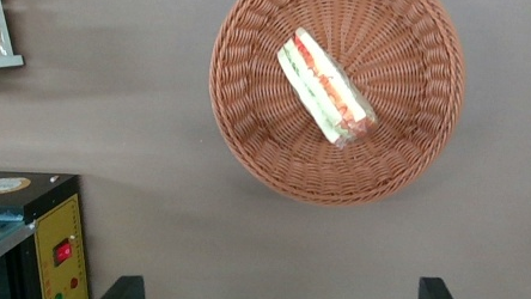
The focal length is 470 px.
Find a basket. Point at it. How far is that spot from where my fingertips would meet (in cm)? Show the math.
Where the fingertips would meet: at (285, 284), depth: about 16.3 cm
Basket: at (366, 10), depth: about 55.3 cm
Forward = object depth - fingertip depth = 55.3 - 16.3 = 39.0 cm
Right of the fingertips: about 6.7 cm
Down from the fingertips: about -20.2 cm
Straight-line distance = sqrt(forward^2 + right^2 + down^2) = sqrt(39.0^2 + 6.7^2 + (-20.2)^2) = 44.4 cm
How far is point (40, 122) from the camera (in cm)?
61.5
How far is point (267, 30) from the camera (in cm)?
56.3
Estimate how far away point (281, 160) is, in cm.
58.9
